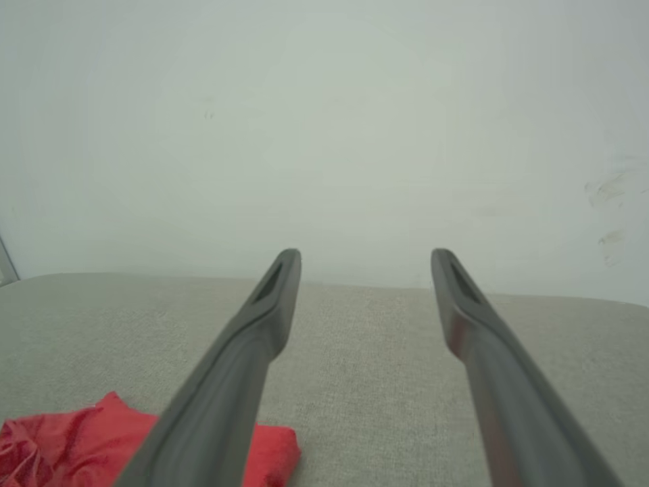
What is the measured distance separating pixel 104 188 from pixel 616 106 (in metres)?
1.038

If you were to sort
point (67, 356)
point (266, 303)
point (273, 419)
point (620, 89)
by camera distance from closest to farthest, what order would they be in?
point (266, 303)
point (273, 419)
point (67, 356)
point (620, 89)

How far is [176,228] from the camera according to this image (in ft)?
2.610

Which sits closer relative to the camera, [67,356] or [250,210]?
[67,356]

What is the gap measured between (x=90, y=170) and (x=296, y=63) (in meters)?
0.551

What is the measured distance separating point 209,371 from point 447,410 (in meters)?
0.263

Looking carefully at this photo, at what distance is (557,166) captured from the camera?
522mm

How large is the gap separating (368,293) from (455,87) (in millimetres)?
373

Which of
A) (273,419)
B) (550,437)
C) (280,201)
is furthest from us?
(280,201)

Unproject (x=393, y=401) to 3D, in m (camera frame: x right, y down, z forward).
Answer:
(0.059, 0.138, 0.284)

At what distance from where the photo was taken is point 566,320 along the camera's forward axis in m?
0.369

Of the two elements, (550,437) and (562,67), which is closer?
(550,437)

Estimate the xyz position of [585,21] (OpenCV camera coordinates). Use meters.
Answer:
(0.395, -0.339, 0.443)

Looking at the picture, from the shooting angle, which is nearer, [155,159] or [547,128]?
[547,128]

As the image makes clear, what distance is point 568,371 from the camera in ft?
0.960

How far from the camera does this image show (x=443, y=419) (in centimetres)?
26.2

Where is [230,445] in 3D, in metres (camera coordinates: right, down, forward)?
(-0.017, 0.037, 0.062)

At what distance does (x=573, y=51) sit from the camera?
0.460 meters

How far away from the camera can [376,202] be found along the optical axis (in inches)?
25.11

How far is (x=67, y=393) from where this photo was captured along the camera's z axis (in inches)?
13.49

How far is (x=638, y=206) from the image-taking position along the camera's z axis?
1.649 ft

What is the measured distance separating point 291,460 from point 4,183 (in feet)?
3.563

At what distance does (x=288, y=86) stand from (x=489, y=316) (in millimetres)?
624
